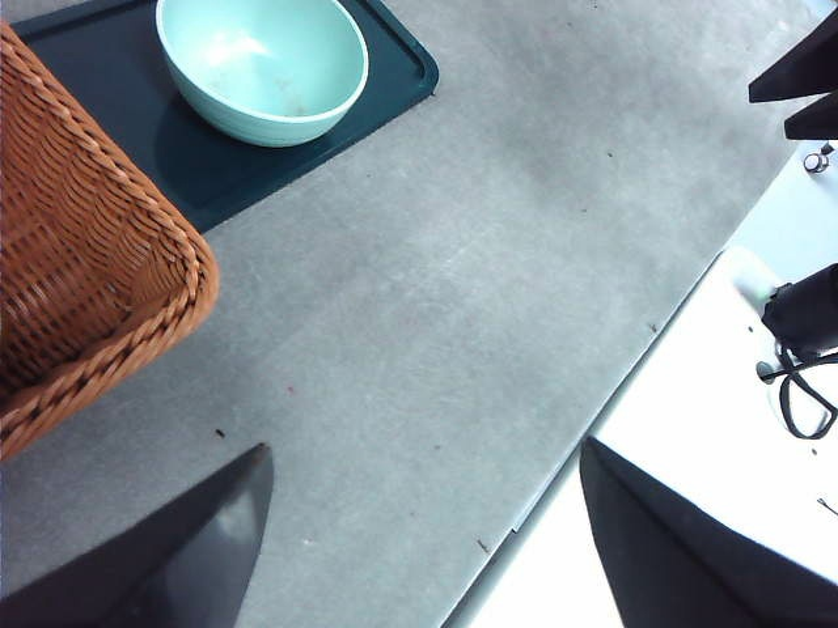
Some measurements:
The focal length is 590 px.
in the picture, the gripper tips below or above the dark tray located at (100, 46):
below
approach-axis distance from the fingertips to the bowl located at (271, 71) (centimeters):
33.2
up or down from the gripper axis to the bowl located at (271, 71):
up
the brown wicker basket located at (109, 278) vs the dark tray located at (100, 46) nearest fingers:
brown wicker basket
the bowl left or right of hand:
left
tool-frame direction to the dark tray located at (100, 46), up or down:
up
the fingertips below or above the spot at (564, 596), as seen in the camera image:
above
